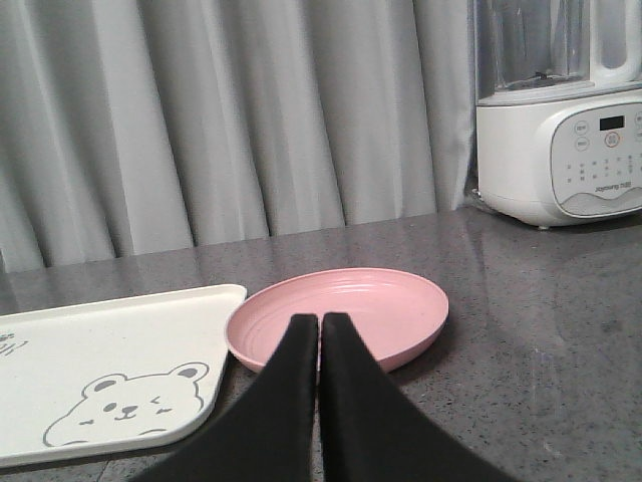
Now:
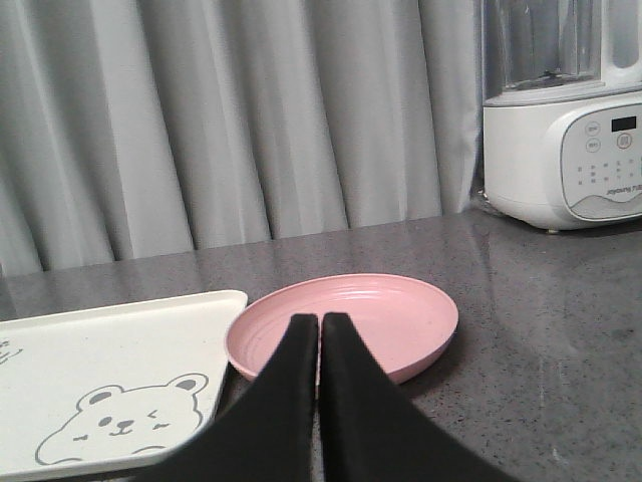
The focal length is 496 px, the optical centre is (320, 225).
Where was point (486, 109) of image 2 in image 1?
[479, 109]
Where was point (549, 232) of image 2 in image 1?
[540, 228]
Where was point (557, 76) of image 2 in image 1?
[547, 77]
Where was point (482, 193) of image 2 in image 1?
[475, 191]
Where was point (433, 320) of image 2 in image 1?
[425, 311]
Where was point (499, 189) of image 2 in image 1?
[491, 187]
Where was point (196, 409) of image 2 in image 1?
[197, 395]
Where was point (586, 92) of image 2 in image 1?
[575, 92]
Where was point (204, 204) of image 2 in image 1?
[203, 201]
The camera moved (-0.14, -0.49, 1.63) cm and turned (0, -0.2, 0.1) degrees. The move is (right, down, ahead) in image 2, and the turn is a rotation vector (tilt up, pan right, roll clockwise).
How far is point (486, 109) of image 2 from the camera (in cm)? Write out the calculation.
In image 1: (479, 109)
Lens distortion: small
With the camera's turn undone = (479, 109) rotated by (0, 0.2, -0.1) degrees = (481, 109)
Shift in x = 481 - 486 = -5 px, too small to triangulate
Depth by eye ~ 70.5 cm
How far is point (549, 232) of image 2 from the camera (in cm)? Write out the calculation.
In image 1: (540, 228)
Lens distortion: small
With the camera's turn undone = (540, 228) rotated by (0, 0.2, -0.1) degrees = (542, 228)
Shift in x = 542 - 549 = -7 px, too small to triangulate
Depth by eye ~ 65.4 cm
